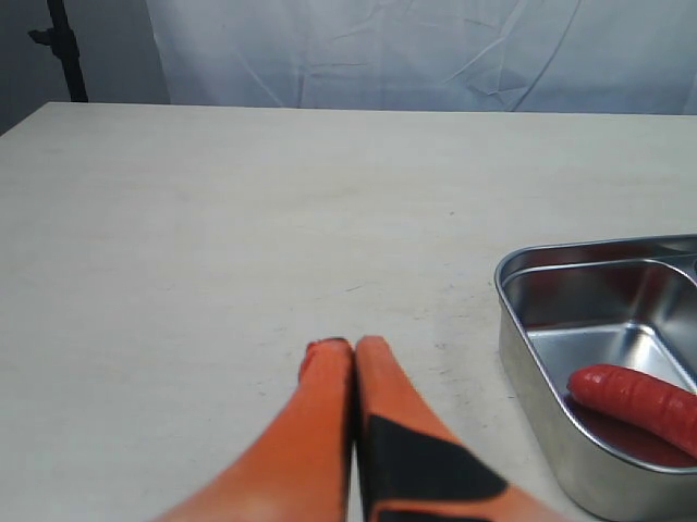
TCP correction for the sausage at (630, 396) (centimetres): right 14.8; down 10.8
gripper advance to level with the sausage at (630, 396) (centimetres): 13.8
